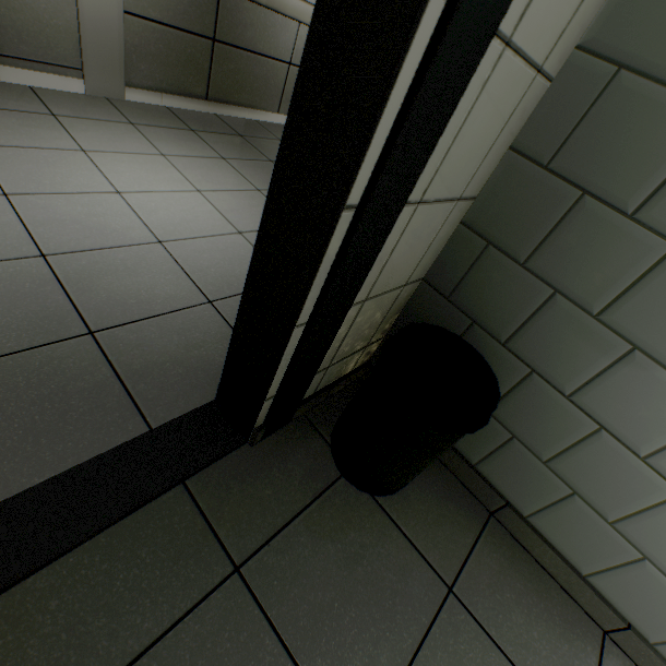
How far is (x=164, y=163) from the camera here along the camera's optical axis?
2.48 meters

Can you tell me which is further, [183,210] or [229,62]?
[229,62]

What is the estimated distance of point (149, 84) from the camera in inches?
120

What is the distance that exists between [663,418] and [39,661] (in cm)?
164

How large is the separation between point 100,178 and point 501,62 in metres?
2.24

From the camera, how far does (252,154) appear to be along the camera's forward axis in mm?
3191

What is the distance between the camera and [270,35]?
3431mm

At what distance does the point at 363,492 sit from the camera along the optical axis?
130 centimetres

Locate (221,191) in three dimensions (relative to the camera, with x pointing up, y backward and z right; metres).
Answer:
(1.01, -2.49, -0.80)

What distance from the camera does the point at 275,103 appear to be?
13.0 ft

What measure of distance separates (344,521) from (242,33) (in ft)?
13.5

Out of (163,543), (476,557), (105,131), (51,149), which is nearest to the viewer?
(163,543)

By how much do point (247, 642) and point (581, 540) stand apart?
1145 millimetres

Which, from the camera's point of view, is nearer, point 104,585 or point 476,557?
point 104,585

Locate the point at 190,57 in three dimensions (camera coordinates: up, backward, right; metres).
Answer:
(2.48, -3.12, -1.28)

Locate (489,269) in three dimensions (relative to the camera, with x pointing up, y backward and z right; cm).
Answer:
(22, -116, 53)

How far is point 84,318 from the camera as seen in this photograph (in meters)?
1.39

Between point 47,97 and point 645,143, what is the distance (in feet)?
11.6

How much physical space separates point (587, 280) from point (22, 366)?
1.79m

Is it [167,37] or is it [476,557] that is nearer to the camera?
[476,557]

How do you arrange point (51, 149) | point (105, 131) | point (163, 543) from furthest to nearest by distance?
1. point (105, 131)
2. point (51, 149)
3. point (163, 543)

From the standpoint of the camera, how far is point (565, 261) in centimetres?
101

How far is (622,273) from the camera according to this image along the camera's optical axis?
3.05 ft
